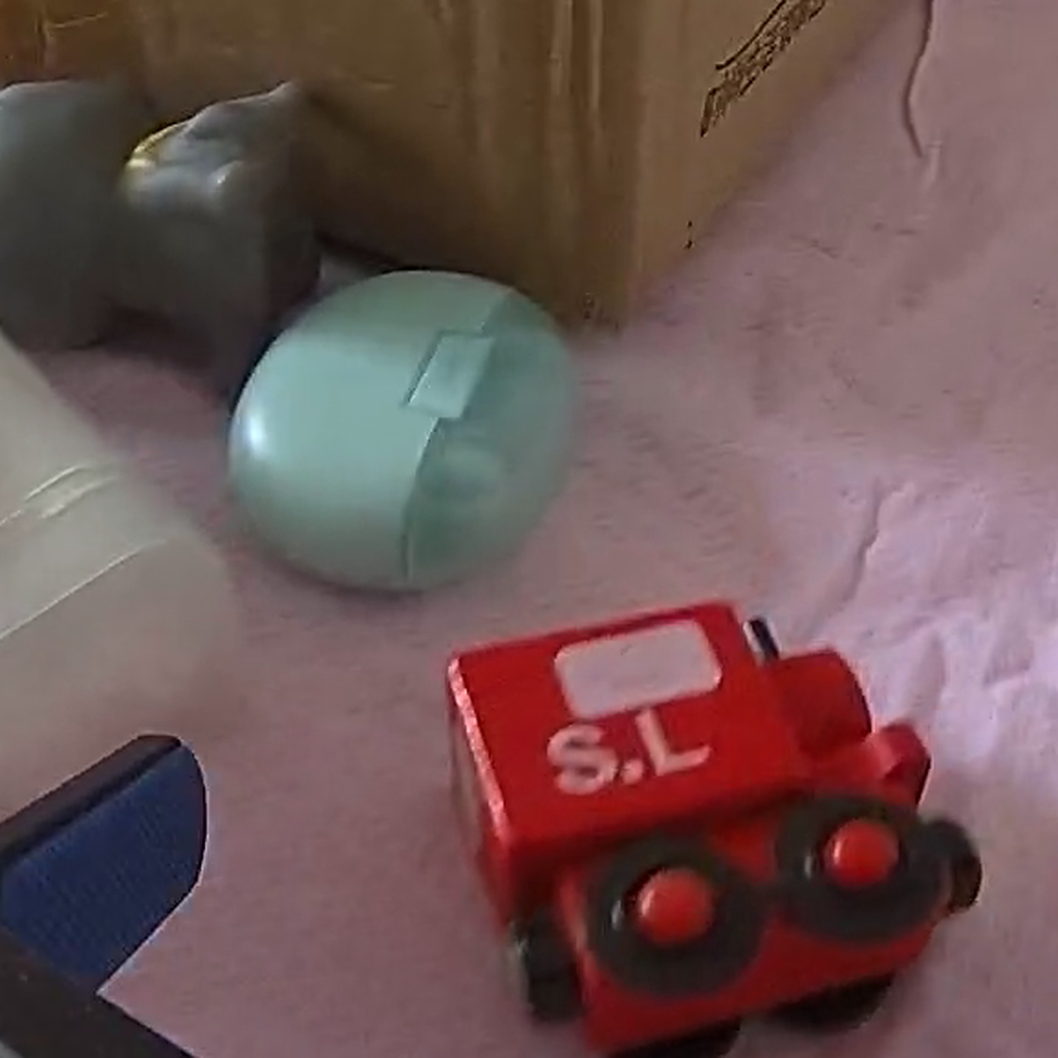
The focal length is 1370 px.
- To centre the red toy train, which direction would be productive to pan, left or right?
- right
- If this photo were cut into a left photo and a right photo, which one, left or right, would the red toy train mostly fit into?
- right
